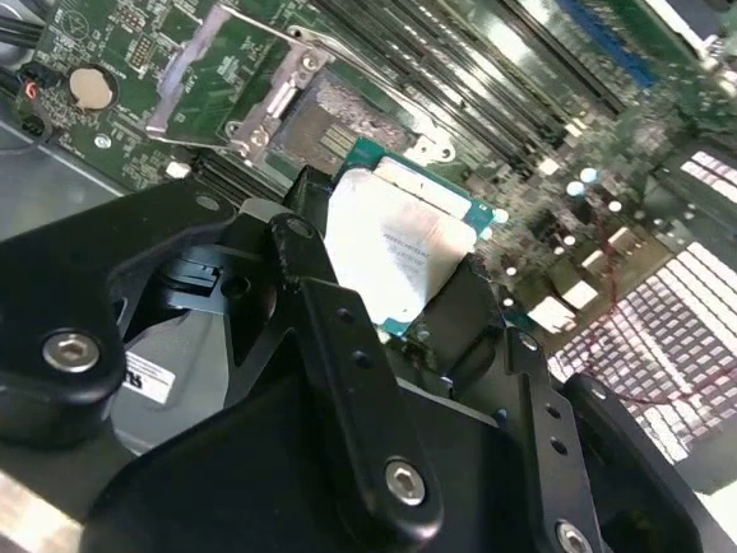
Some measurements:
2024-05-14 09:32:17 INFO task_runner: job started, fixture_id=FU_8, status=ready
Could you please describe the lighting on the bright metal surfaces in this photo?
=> Bright, with overexposed glare
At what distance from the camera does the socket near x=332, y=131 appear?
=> That's 25.5 centimetres.
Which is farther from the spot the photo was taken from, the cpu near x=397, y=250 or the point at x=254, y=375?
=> I think the cpu near x=397, y=250.
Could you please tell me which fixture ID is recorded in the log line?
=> The fixture ID recorded in the log line is FU_8.
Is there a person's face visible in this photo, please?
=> No, there isn't
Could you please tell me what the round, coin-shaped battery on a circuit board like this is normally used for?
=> Keeping the clock and settings powered
